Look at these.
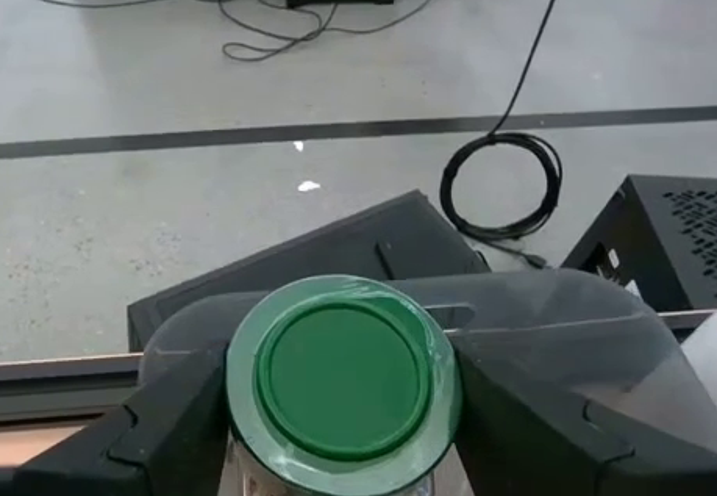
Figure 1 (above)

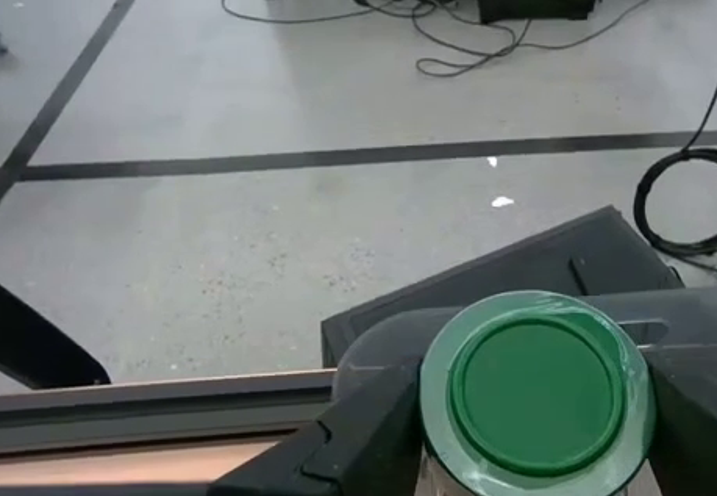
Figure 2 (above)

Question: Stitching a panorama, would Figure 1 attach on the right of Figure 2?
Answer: yes

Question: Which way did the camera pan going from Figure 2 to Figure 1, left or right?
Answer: right

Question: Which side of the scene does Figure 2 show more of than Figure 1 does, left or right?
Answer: left

